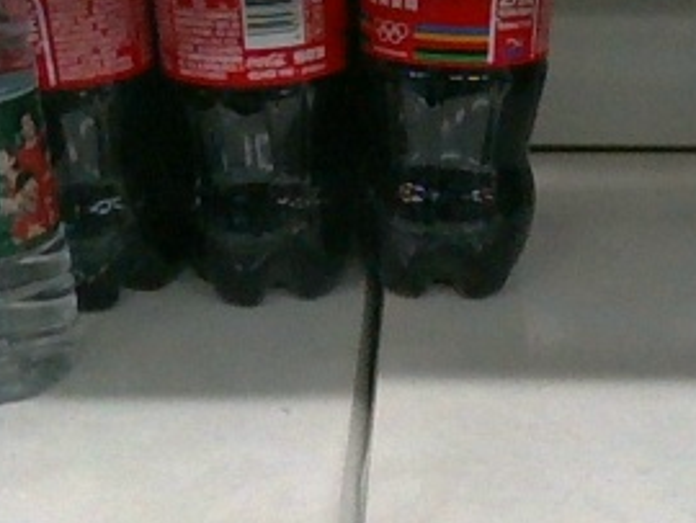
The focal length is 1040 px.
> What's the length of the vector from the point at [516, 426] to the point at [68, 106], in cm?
21.7cm.
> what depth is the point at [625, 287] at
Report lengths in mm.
450mm.
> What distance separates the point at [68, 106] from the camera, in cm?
42.1cm.
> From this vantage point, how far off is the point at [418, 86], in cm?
41.0cm.
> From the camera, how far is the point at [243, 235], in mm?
442mm.
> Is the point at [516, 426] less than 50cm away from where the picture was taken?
Yes.
